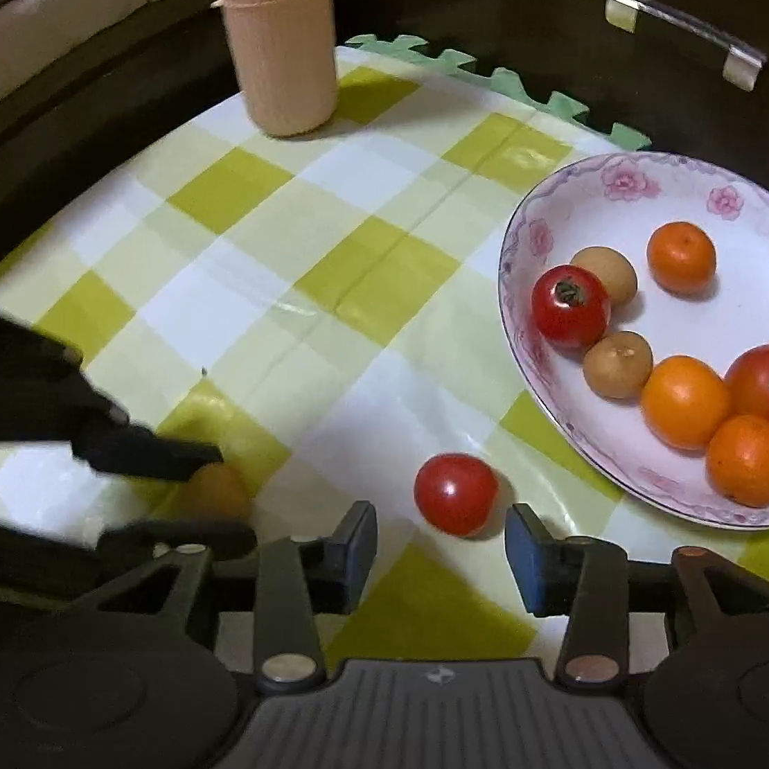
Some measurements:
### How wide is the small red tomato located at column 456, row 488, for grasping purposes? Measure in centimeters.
The width across the small red tomato located at column 456, row 488 works out to 2.6 centimeters.

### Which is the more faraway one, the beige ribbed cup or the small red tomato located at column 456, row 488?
In this photo, of the beige ribbed cup and the small red tomato located at column 456, row 488, the more distant one is the beige ribbed cup.

